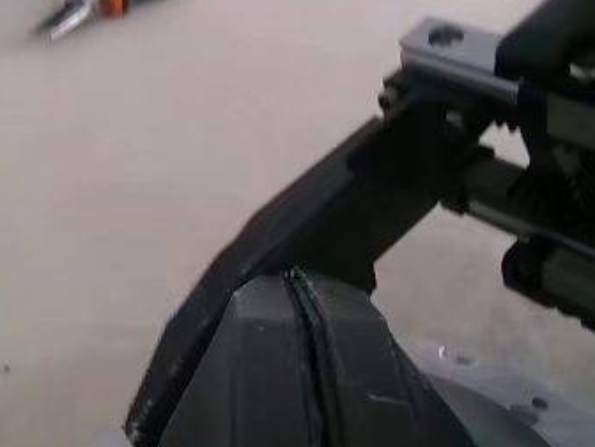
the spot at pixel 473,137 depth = 13.2 cm
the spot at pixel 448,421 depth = 6.9 cm
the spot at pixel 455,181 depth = 13.9 cm
